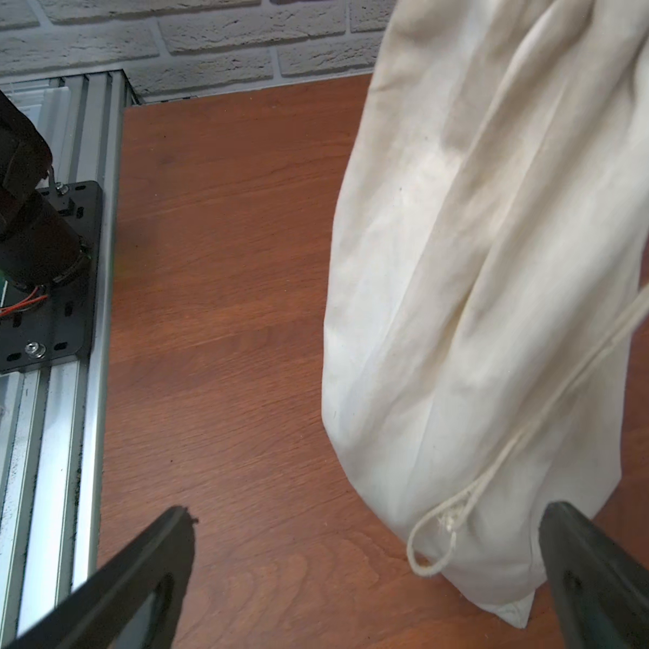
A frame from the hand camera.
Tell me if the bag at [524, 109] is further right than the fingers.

Yes

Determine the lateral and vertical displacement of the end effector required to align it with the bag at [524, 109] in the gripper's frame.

3.8 cm right / 9.1 cm up

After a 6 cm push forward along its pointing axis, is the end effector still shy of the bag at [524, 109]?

No

